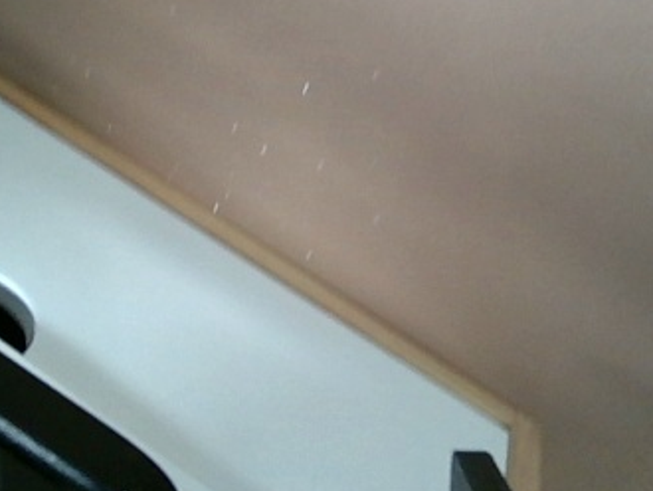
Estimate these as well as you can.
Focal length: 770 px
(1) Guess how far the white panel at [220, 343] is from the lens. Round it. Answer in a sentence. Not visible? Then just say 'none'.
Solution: The white panel at [220, 343] sits 24 cm from the camera.
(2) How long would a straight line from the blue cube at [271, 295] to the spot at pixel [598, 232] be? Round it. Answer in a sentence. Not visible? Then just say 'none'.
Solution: none
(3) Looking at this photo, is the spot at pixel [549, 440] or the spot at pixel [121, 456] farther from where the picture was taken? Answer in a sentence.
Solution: Comparing the spot at pixel [549, 440] with the spot at pixel [121, 456], the object at greater depth is the spot at pixel [549, 440].
